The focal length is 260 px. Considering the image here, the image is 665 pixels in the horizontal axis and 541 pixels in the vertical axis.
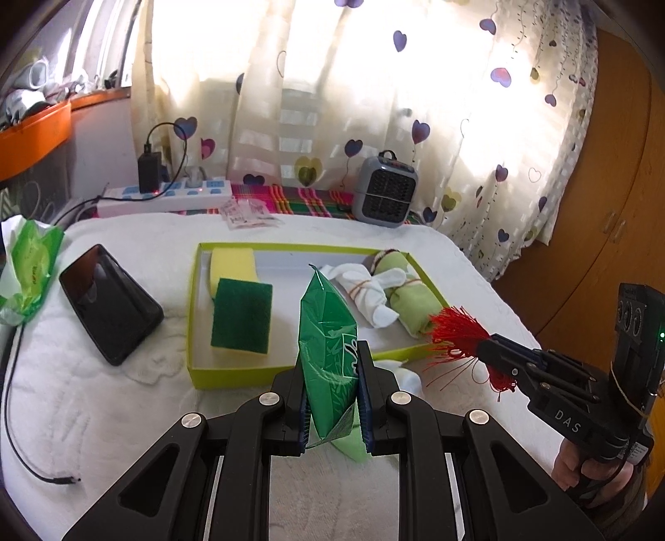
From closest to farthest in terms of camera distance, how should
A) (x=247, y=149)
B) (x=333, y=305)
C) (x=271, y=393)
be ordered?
(x=271, y=393)
(x=333, y=305)
(x=247, y=149)

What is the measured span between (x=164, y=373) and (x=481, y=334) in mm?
259

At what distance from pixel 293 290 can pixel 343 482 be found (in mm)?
196

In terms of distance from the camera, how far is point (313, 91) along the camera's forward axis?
1.304 ft

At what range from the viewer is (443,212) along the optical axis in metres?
0.69

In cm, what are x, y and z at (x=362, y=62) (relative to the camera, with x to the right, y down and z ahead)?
(5.9, -43.3, 36.4)

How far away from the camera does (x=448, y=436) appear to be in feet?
0.20

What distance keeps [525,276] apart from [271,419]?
1113 millimetres

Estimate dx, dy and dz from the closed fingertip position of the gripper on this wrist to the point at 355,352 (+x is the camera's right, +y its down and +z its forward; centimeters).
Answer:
(1.0, -0.6, -2.6)

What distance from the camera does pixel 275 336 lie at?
22.5cm

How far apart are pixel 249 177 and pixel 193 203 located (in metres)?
0.15

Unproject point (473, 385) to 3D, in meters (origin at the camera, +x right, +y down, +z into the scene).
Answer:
(0.164, 0.118, 0.247)

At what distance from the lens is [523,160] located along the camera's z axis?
60.5 cm

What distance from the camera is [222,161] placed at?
17.19 inches

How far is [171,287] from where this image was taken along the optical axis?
0.758ft

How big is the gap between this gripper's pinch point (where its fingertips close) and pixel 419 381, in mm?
104

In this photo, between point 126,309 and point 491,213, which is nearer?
point 126,309

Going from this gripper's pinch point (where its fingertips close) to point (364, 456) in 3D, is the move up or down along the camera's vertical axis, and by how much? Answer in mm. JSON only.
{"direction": "down", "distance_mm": 103}

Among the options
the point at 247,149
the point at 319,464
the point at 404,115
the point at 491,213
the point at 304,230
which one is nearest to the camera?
the point at 319,464

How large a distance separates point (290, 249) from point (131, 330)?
0.19m

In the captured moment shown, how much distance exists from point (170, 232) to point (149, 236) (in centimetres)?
3.1

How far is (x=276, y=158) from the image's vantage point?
0.46m

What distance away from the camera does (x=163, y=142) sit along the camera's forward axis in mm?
347

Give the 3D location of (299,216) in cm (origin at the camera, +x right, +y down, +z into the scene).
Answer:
(-5.5, -11.3, 42.6)

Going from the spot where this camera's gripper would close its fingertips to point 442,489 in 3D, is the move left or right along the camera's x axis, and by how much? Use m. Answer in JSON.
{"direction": "right", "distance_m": 0.025}

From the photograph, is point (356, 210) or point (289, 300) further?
point (356, 210)

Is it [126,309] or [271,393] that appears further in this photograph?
[126,309]
